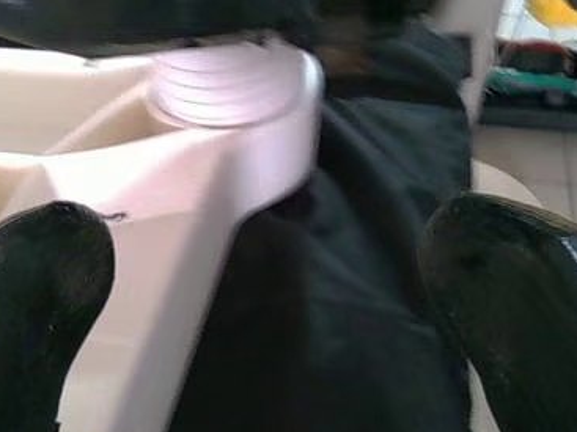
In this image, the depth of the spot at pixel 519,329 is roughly 8 cm.
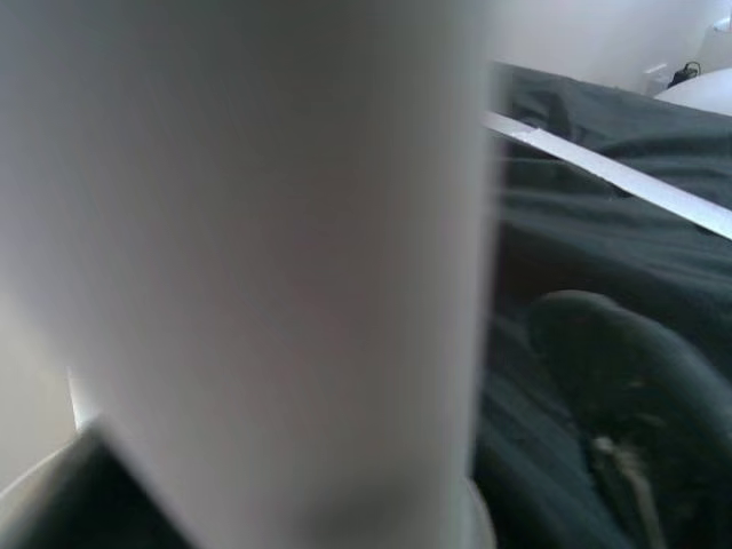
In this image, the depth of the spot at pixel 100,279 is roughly 13 cm.
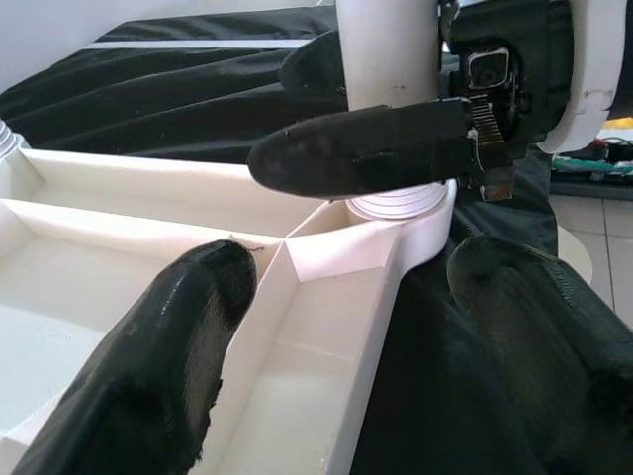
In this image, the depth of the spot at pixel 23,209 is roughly 28 cm.
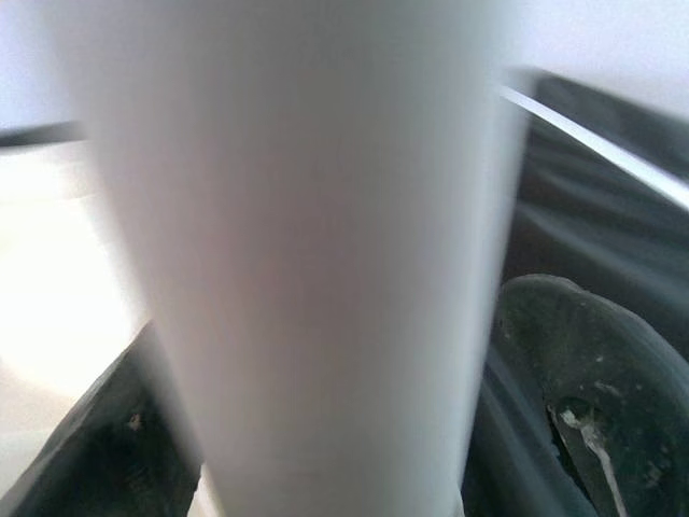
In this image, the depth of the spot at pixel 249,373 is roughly 6 cm.
